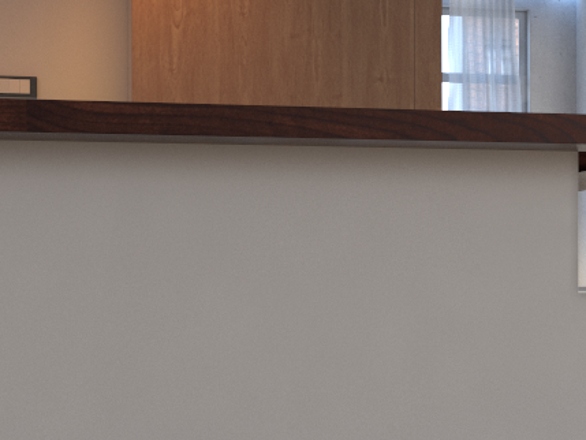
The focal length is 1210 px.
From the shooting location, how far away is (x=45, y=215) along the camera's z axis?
1.98 m

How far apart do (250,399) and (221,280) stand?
0.67 ft

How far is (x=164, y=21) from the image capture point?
4.13 meters

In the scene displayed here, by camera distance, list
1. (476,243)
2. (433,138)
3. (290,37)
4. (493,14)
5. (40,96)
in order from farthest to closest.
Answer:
(493,14) → (40,96) → (290,37) → (476,243) → (433,138)

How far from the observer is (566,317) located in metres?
2.11

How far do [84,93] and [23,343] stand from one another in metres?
2.77

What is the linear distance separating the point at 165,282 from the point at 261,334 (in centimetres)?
18

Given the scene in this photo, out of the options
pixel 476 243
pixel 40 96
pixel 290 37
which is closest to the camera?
pixel 476 243

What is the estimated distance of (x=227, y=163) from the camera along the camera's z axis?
2030 mm

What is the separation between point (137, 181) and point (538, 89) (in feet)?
41.4

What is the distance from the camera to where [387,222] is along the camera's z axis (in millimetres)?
2070

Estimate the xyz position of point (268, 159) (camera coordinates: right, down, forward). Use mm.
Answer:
(-40, -101, 2042)

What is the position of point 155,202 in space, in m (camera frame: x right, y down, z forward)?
(-0.22, -0.03, 2.01)

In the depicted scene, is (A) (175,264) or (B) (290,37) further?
(B) (290,37)

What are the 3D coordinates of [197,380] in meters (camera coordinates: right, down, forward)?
(-0.16, 0.27, 2.01)

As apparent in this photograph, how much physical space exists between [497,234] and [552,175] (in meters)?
0.15

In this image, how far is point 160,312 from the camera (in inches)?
78.8

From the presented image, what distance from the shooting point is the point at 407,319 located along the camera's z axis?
6.78 feet

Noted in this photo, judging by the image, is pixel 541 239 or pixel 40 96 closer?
pixel 541 239

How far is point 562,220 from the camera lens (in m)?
2.12

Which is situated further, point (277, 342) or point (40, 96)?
point (40, 96)

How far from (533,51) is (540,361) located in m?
12.5

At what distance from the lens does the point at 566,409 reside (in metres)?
2.11
